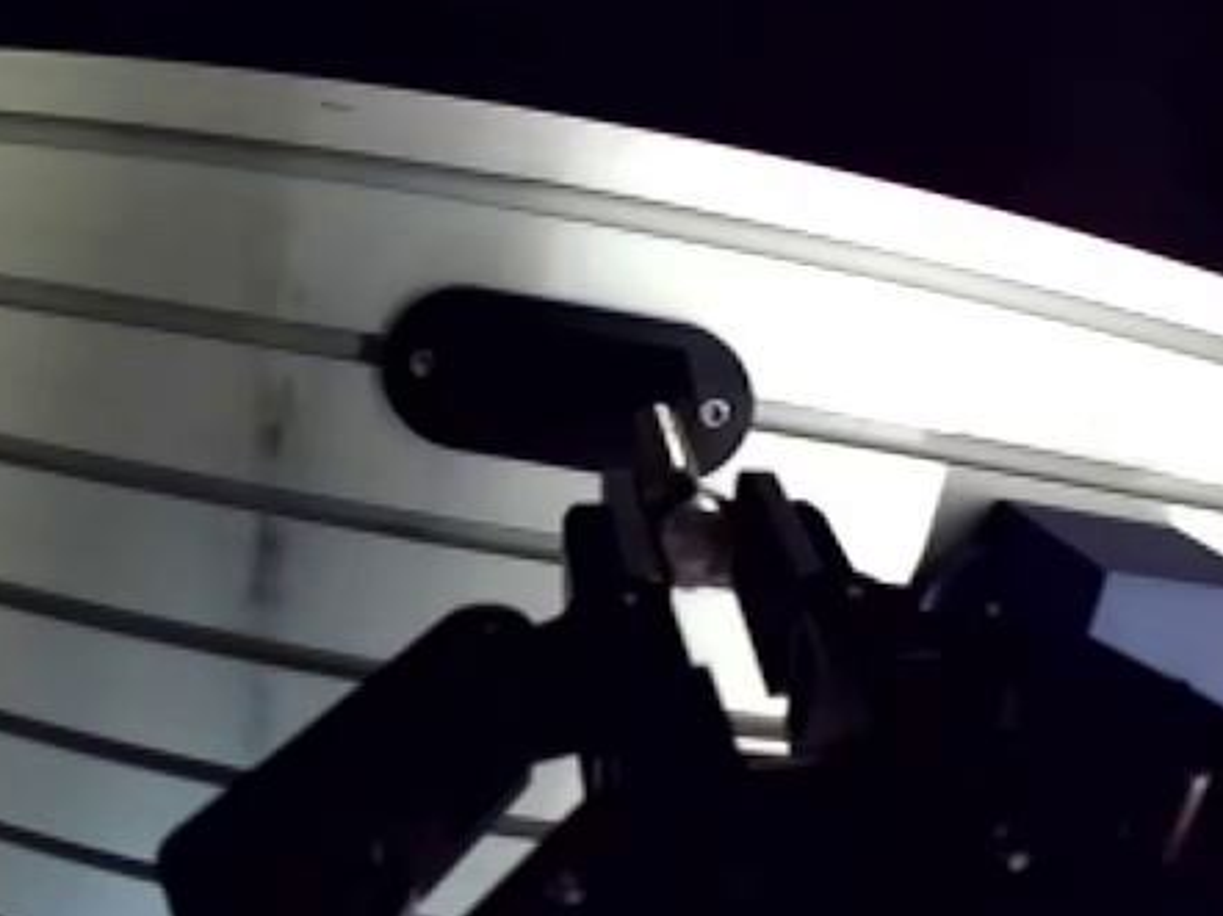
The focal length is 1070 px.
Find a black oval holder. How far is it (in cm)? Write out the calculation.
Pixel: (527, 374)
Edges: (548, 462), (575, 301)
Span in the image = √((575 - 548)² + (462 - 301)²) = 163 px
Real span ≈ 4.5 cm
Depth = focal length × real span / span in the image = 1070 × 4.5 / 163 = 29.5 cm
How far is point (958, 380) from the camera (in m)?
0.300
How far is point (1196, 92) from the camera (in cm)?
28.0
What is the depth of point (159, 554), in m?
0.314
